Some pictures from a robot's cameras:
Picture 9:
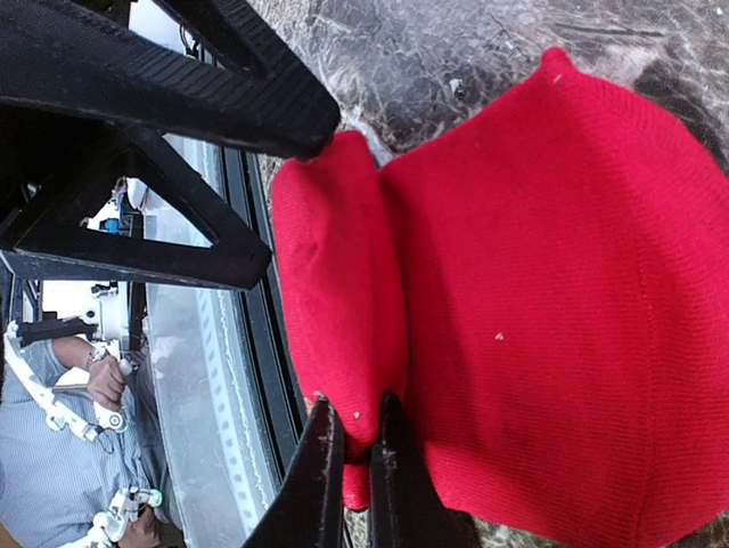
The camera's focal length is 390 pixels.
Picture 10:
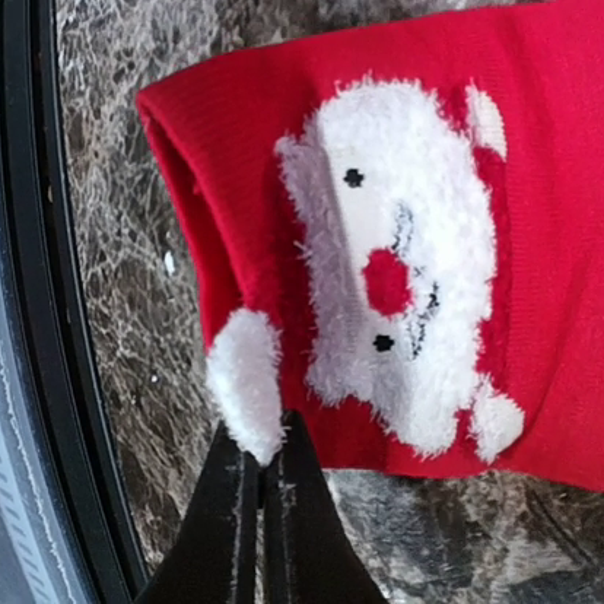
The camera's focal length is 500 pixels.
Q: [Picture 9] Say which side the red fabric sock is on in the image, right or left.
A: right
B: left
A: A
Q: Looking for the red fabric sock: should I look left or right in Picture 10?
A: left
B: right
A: B
